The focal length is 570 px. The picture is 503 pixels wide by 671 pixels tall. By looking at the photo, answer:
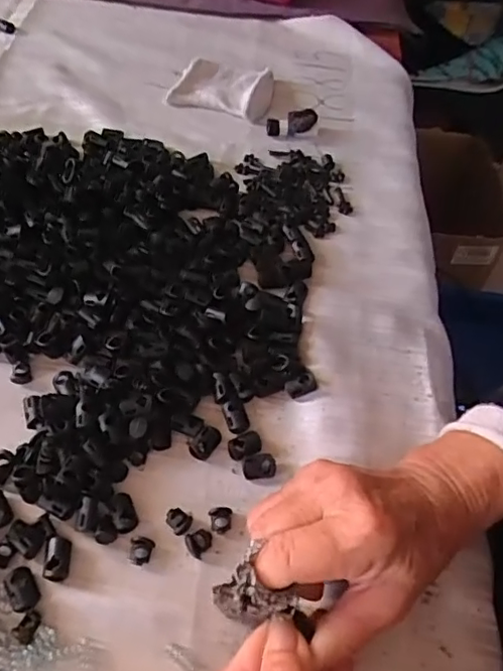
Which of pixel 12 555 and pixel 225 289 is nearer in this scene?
pixel 12 555

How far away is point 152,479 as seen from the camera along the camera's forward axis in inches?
13.38

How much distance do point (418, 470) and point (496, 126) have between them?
3.224 feet

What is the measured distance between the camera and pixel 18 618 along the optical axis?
0.945 feet

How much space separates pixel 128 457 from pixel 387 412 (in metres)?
0.164

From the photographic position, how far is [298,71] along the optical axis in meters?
0.541

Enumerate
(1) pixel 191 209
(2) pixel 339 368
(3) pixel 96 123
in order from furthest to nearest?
(3) pixel 96 123 → (1) pixel 191 209 → (2) pixel 339 368

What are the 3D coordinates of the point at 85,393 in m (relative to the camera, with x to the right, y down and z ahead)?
(-0.102, 0.035, 0.345)

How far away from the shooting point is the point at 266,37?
55.9 centimetres

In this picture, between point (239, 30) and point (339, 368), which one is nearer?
point (339, 368)

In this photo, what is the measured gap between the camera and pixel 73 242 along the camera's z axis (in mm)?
405

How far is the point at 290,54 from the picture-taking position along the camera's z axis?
55.5 cm

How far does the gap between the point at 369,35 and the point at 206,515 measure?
0.475m

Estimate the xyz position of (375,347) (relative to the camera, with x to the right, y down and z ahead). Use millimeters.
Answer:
(84, 7, 395)

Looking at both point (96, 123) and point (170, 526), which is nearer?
point (170, 526)

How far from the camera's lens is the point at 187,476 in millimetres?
342

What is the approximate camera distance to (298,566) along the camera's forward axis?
0.258 m

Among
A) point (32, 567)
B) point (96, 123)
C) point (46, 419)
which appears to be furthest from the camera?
point (96, 123)

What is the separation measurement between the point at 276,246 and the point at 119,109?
227mm

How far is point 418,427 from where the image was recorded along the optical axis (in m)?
0.369

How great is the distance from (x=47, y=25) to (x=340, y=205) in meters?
0.399

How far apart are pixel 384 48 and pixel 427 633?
498mm

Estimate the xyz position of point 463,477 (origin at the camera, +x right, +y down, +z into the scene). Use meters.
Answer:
(0.108, 0.072, 0.303)
